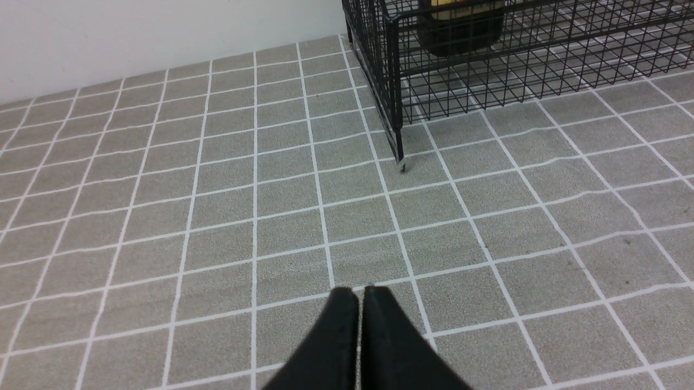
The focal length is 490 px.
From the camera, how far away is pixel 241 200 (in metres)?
0.373

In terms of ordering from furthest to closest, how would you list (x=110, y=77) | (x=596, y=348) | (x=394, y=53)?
(x=110, y=77)
(x=394, y=53)
(x=596, y=348)

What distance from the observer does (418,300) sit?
0.287 metres

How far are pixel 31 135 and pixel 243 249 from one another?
0.971 ft

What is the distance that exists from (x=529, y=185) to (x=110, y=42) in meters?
0.444

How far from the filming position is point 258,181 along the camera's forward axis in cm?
38.8

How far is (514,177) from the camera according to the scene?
358 millimetres

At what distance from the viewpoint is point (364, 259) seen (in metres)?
0.315

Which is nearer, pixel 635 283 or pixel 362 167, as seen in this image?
pixel 635 283

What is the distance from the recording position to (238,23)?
533 millimetres

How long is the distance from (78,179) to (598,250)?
1.316 ft

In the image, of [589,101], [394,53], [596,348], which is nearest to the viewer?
[596,348]

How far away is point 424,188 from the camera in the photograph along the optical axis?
0.360m

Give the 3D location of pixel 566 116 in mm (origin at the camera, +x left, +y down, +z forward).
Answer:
(-178, -69, 403)

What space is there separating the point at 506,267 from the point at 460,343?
61mm

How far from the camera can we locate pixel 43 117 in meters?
0.503

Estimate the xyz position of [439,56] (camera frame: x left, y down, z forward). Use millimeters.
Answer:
(-79, -127, 428)

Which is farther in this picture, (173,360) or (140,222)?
(140,222)

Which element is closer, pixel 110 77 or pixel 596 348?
pixel 596 348

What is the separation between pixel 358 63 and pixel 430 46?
0.390 feet

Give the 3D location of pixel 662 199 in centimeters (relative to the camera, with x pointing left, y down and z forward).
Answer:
(-20.6, -0.1, 32.3)

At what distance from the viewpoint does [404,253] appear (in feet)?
1.033

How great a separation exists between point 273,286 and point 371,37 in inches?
8.91
